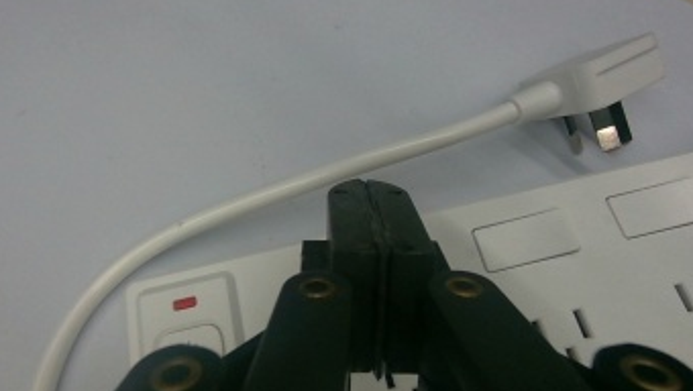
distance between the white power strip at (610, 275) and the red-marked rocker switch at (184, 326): 0.12 m.
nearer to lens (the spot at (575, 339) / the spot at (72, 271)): The spot at (575, 339).
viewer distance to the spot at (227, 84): 0.19 m.
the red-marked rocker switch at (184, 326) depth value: 0.12 m.
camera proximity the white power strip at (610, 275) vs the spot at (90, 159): The white power strip at (610, 275).
